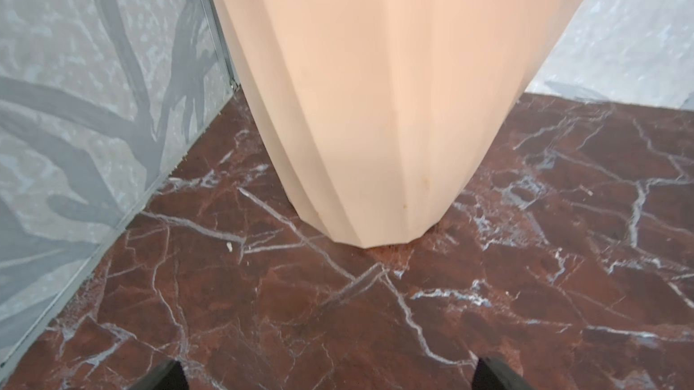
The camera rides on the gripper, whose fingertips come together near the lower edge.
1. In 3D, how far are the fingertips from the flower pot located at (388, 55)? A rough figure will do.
The fingertips are 4 in from the flower pot located at (388, 55).
